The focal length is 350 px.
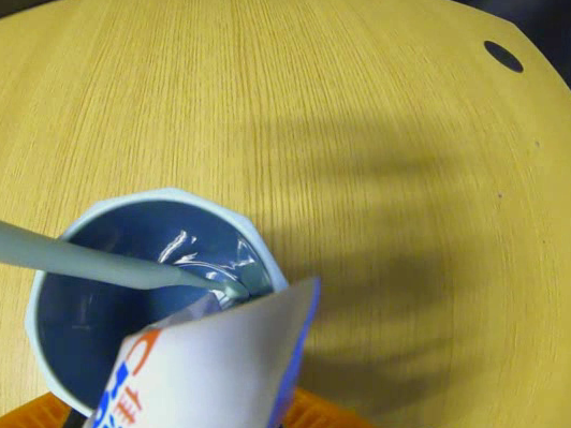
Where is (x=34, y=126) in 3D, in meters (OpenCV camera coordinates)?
(-0.192, -0.086, 0.213)

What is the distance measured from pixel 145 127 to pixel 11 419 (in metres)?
0.213

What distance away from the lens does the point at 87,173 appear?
19.9 centimetres

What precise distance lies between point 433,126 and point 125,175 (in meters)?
0.226

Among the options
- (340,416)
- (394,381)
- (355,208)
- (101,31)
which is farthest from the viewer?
(101,31)

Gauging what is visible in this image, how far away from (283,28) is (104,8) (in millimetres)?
209

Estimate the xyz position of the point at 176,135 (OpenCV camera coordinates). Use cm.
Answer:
(-7.0, -6.0, 21.6)

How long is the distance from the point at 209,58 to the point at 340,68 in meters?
0.105

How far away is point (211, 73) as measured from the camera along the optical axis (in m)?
0.243

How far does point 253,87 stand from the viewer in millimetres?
239

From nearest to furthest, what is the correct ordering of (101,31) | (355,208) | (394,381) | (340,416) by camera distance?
(340,416) → (394,381) → (355,208) → (101,31)

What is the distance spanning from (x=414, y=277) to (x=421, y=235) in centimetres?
2.9

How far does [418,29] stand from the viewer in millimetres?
297

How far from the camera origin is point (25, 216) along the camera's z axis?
18.2cm

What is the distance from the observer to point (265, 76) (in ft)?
0.802

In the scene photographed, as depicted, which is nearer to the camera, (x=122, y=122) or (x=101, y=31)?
(x=122, y=122)

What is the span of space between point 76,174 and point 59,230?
0.152 ft

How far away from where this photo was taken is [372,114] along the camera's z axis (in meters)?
0.237

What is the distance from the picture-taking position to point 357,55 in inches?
10.44

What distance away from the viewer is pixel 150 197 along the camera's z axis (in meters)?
0.092

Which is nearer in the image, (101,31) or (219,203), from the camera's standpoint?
(219,203)

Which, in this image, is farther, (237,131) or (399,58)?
(399,58)

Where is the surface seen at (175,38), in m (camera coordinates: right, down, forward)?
(-0.083, -0.181, 0.261)
